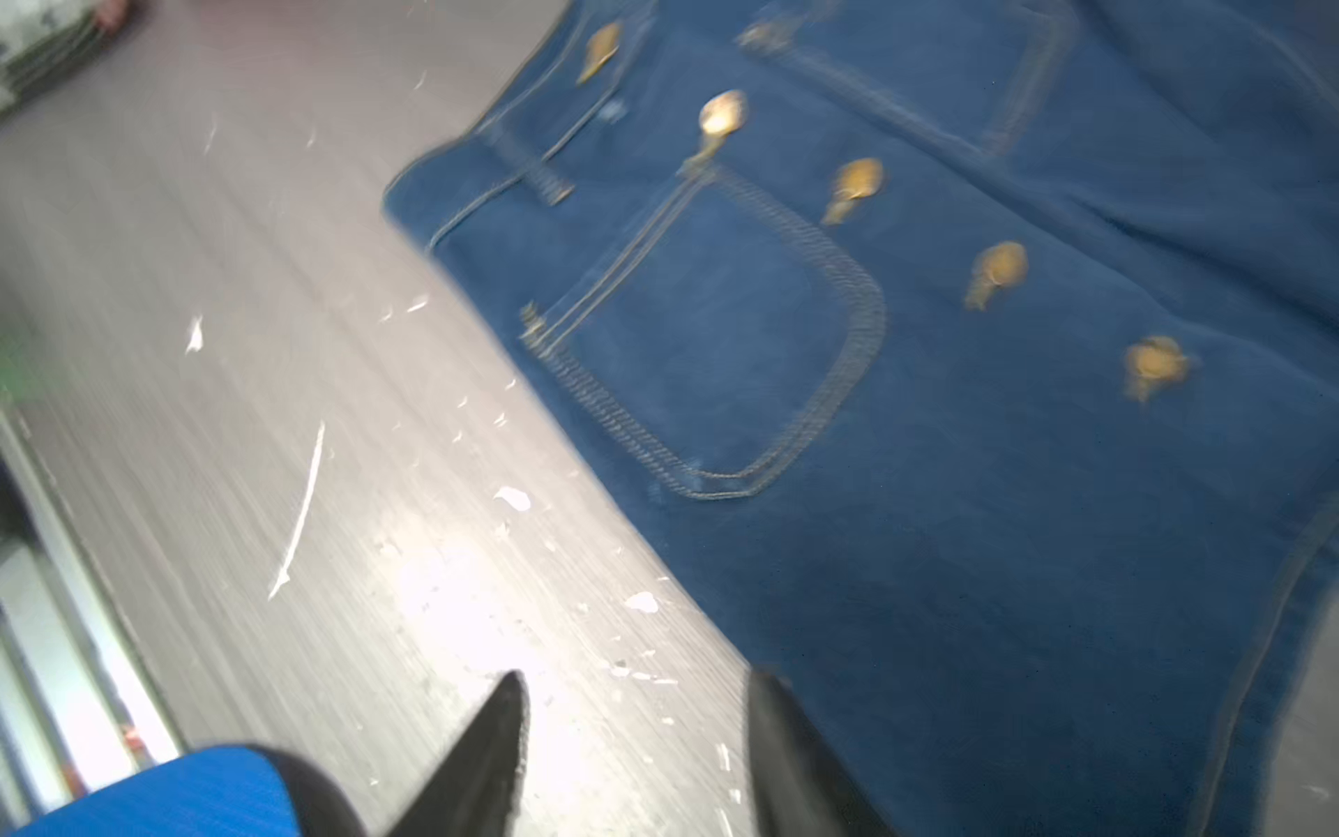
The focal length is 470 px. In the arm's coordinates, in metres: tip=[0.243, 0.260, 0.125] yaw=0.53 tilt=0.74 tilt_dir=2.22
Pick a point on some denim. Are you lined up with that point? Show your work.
Denim: pixel (1025, 565)
Where the gripper would land if lowered vertically: (665, 621)
Offset right in the image: about 0.150 m
Offset up in the image: about 0.021 m
Image right, in the arm's axes = (cos(yaw), sin(yaw)) = (cos(0.53), sin(0.53)) = (0.863, 0.506)
Image up, in the arm's axes = (-sin(yaw), cos(yaw)) = (-0.506, 0.863)
Move = offset right * image right + offset up * image up = 0.150 * (0.863, 0.506) + 0.021 * (-0.506, 0.863) = (0.119, 0.094) m
Goal = tip + move = (0.243, 0.260) + (0.119, 0.094) = (0.362, 0.354) m
Distance to move = sqrt(0.119^2 + 0.094^2) = 0.152 m
Lined up (within 0.02 m)? 0.152 >= 0.02, so no
